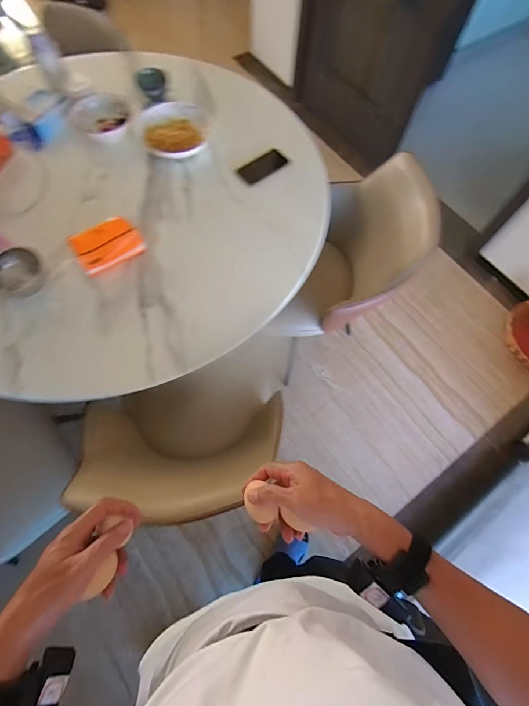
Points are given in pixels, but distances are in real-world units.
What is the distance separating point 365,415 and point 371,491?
311mm

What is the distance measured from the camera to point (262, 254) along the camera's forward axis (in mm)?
936

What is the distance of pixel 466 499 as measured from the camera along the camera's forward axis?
1.324 m

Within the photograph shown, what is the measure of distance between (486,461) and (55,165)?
1848 mm

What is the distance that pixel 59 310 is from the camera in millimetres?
809

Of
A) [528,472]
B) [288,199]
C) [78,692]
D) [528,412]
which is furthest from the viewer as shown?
[528,412]

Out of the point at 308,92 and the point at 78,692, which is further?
the point at 308,92

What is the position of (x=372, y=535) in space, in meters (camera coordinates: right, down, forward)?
(0.119, 0.200, 0.376)

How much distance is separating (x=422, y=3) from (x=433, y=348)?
5.152 feet

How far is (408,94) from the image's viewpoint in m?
1.800

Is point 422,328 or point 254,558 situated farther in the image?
point 422,328

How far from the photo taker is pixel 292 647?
0.990ft

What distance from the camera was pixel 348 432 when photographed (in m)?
1.469

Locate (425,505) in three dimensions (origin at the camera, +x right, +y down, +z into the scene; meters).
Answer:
(0.626, 0.595, 1.326)

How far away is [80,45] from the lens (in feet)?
3.538

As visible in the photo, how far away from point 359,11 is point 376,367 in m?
1.835

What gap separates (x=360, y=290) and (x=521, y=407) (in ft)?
3.329

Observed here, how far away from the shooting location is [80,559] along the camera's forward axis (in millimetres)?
368

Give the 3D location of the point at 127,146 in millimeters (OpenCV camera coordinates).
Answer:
(-391, -592, 976)

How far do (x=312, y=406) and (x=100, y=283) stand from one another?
38.35 inches

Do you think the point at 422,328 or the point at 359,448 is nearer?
the point at 359,448

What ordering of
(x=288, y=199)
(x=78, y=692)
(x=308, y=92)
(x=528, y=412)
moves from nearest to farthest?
1. (x=288, y=199)
2. (x=78, y=692)
3. (x=528, y=412)
4. (x=308, y=92)

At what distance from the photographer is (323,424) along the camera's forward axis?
1462 mm
